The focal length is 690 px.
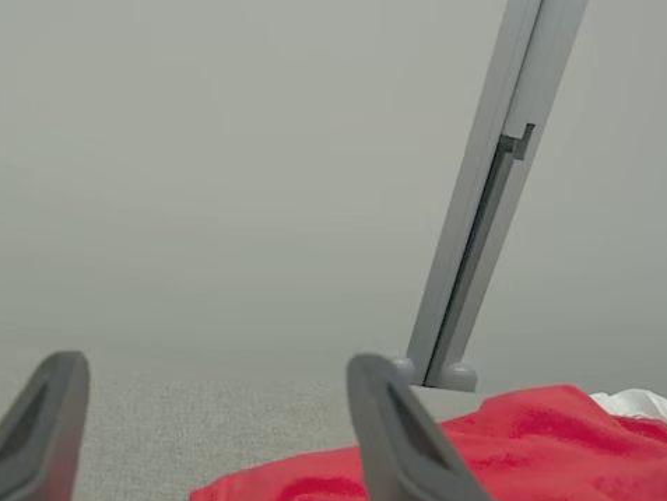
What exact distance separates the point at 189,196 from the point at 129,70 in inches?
5.04

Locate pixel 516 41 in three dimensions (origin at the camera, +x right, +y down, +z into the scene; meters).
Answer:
(0.162, -0.186, 0.669)

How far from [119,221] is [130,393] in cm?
33.0

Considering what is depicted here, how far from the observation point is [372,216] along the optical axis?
707 mm

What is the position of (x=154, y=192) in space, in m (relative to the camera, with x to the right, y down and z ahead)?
(-0.176, -0.057, 0.667)

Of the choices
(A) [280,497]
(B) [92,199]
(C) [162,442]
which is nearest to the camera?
(A) [280,497]

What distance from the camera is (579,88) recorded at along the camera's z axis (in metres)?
0.690

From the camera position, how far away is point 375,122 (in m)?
0.674

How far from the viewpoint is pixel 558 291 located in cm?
76.6

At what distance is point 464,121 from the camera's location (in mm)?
686

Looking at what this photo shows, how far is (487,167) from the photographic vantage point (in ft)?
2.331

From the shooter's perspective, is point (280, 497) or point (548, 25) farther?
point (548, 25)

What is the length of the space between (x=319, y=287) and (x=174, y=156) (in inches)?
7.91

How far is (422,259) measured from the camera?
73.2cm

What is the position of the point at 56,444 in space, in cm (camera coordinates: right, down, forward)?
(-3.5, 2.4, 8.0)

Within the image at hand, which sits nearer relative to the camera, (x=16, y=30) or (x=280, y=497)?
(x=280, y=497)

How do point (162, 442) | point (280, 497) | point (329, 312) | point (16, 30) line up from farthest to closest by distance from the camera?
point (329, 312) → point (16, 30) → point (162, 442) → point (280, 497)

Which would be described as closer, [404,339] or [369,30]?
[369,30]

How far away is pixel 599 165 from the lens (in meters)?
0.719

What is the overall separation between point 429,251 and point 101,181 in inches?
13.31

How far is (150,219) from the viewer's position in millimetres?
676

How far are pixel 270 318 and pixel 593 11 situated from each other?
413mm

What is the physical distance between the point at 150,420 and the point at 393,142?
41.1cm
